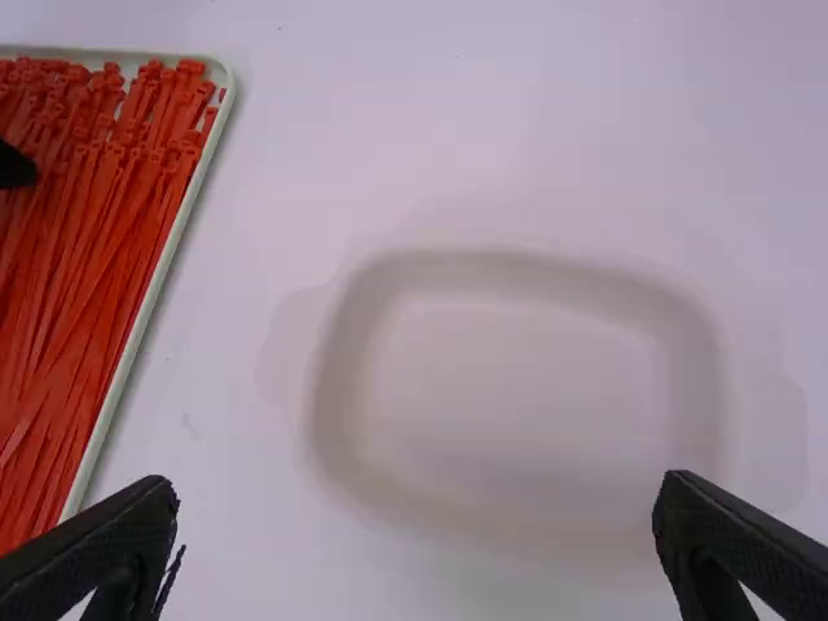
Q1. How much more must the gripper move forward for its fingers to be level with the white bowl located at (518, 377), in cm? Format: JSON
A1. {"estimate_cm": 15.2}

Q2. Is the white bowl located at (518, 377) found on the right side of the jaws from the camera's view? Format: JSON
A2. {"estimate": true}

